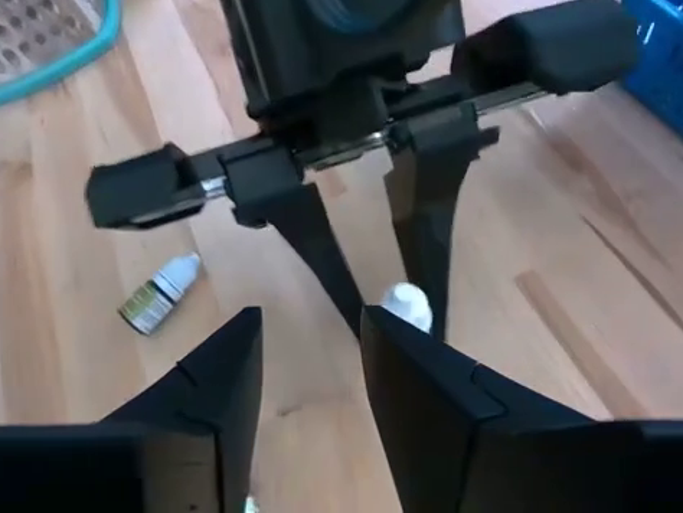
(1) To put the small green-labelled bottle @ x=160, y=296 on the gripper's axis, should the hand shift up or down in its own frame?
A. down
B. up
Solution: A
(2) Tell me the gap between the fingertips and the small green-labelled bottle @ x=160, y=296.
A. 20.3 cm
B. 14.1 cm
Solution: B
